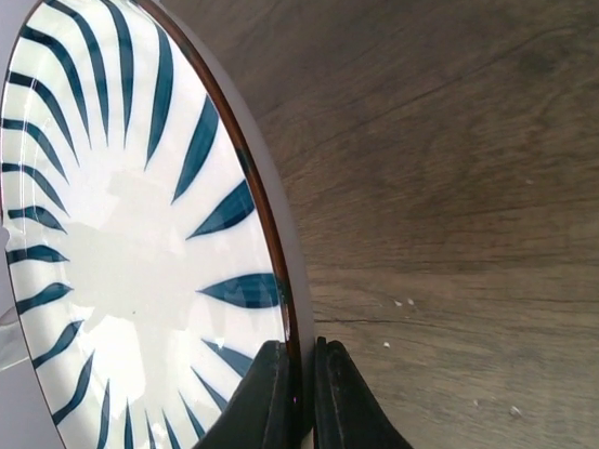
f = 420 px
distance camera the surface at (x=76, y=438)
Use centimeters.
19.5
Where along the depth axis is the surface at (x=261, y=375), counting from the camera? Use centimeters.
7.5
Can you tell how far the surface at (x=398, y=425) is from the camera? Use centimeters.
22.2
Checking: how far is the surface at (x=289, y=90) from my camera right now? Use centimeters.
29.7
